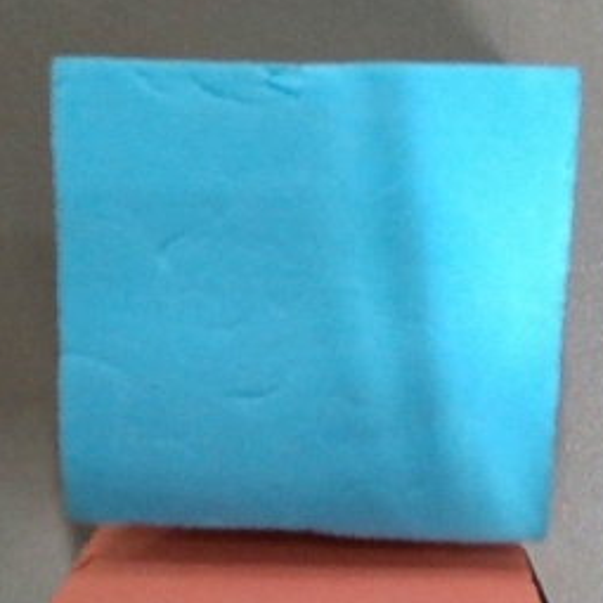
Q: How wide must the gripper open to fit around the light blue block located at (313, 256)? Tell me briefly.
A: The real-world width of the light blue block located at (313, 256) is close to 0.061 m.
